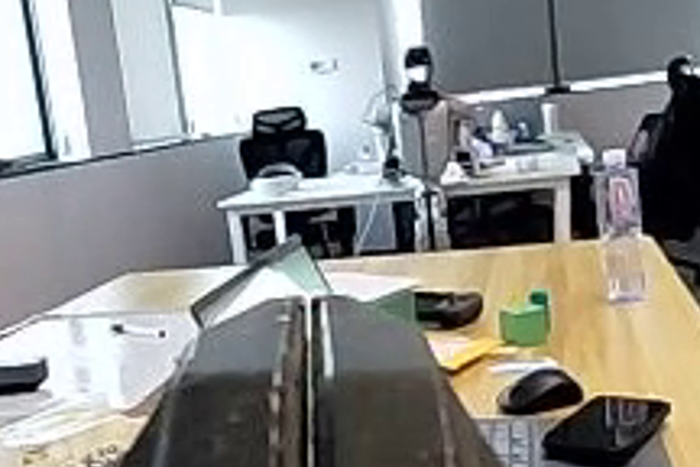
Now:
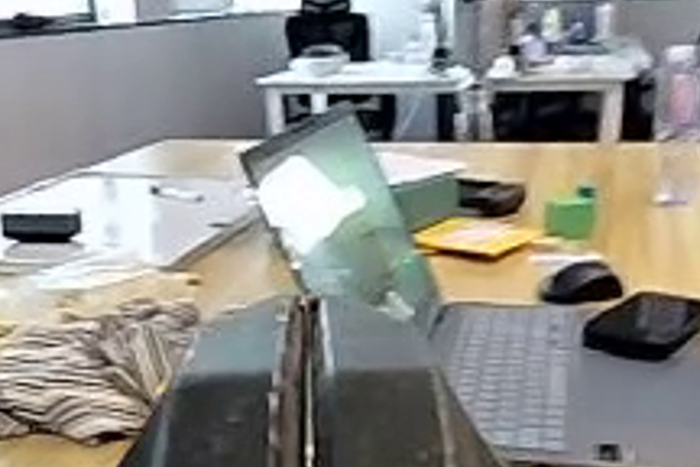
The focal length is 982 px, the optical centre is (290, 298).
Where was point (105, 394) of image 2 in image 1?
out of view
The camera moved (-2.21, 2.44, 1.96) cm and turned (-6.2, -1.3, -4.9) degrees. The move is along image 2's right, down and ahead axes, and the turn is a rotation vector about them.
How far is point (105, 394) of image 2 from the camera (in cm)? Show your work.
Match in image 1: out of view, so can't triangulate
Estimated depth ≈ 76.8 cm
